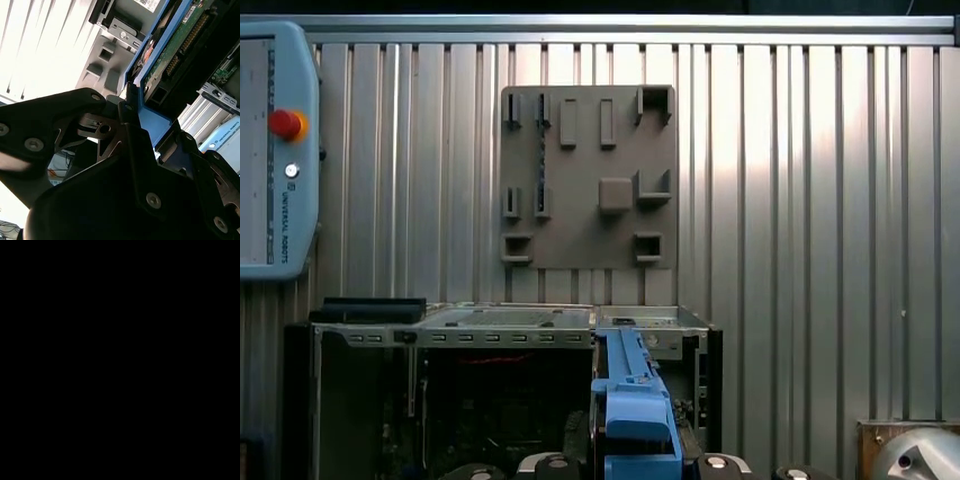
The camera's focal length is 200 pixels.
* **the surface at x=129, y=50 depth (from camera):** 49.3 cm
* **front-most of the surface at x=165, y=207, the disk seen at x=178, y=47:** the surface at x=165, y=207
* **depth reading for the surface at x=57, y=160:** 162.5 cm
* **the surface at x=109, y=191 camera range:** 6.9 cm
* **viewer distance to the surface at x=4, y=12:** 47.1 cm
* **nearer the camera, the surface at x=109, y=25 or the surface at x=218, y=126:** the surface at x=109, y=25
